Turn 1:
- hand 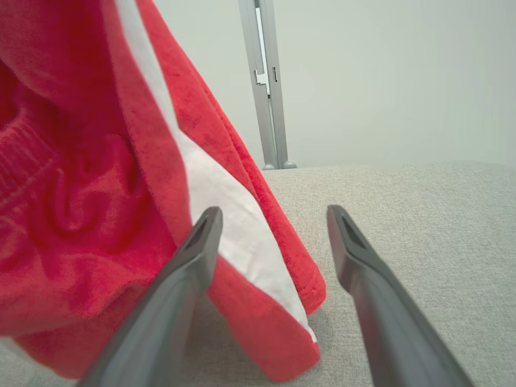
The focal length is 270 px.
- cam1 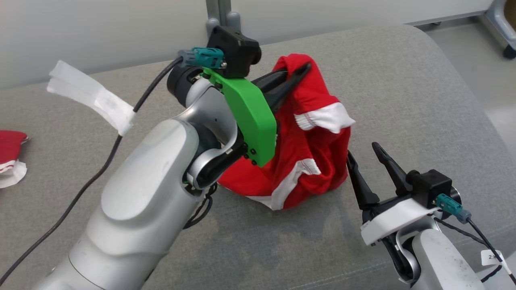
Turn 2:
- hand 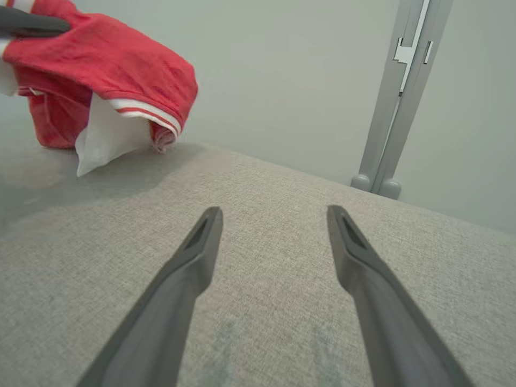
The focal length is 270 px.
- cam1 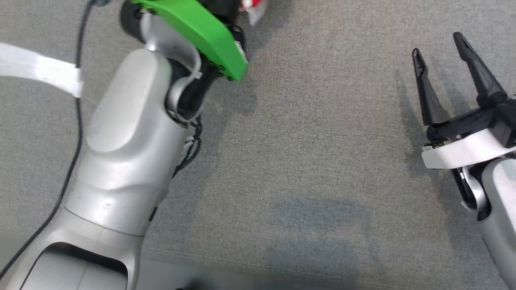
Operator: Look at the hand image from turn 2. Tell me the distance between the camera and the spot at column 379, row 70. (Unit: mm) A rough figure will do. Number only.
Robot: 424
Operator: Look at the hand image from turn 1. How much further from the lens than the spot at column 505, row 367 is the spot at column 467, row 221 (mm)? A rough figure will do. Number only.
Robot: 109
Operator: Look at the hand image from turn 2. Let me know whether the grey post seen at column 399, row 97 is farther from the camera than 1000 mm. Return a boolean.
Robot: false
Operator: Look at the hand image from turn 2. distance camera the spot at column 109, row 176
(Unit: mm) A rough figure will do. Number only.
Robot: 248
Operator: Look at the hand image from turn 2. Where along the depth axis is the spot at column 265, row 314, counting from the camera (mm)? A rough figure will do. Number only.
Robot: 135
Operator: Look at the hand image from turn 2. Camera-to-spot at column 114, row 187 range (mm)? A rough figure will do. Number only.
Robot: 231
